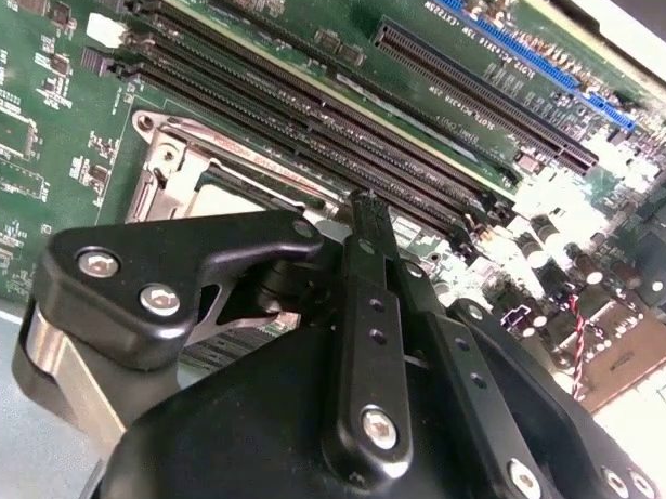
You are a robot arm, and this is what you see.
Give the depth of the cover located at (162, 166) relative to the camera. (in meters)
0.160 m
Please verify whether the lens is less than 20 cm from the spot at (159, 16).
Yes
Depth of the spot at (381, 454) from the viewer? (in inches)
2.4 in
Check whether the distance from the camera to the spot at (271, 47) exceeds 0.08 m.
Yes
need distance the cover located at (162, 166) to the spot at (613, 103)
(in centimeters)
14.5 cm
